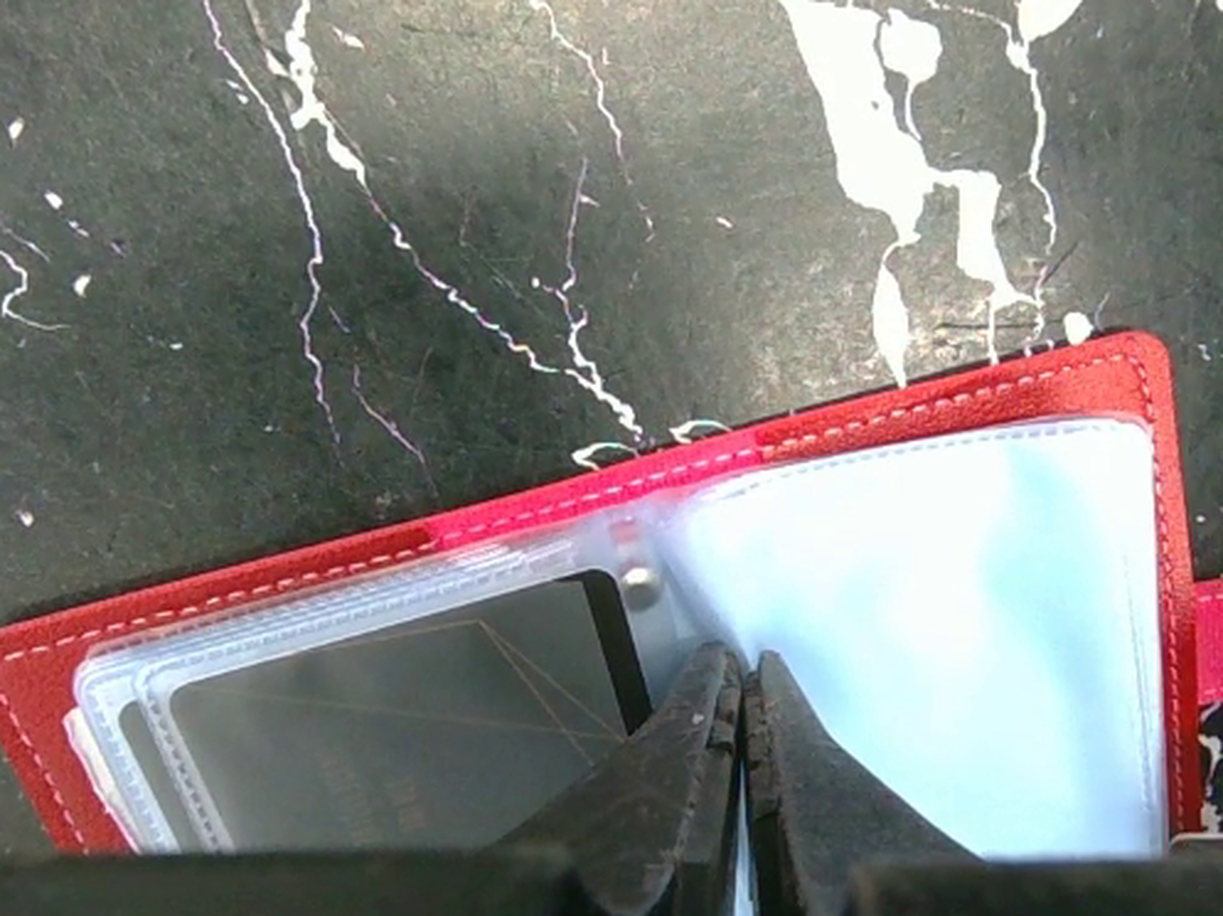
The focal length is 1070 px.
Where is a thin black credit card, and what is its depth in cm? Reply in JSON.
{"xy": [402, 737], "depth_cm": 14.2}
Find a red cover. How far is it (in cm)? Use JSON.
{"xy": [1098, 380], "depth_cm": 14.8}
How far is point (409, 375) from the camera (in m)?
0.13
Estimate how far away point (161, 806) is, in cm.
13.8
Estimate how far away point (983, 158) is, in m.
0.14
